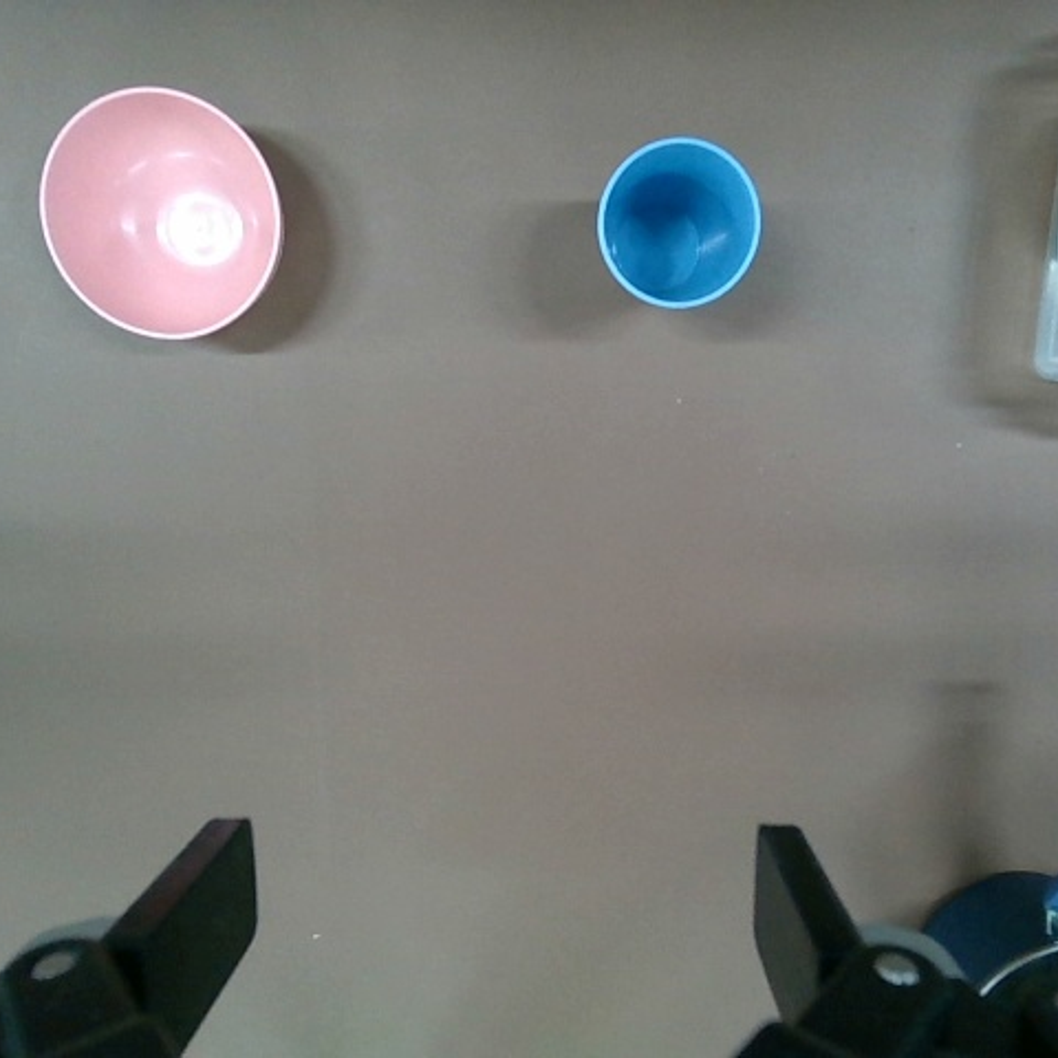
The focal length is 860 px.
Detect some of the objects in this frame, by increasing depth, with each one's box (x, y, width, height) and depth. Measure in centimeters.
pink bowl: [40, 86, 242, 253], 51.7 cm
blue cup: [597, 137, 163, 172], 52.5 cm

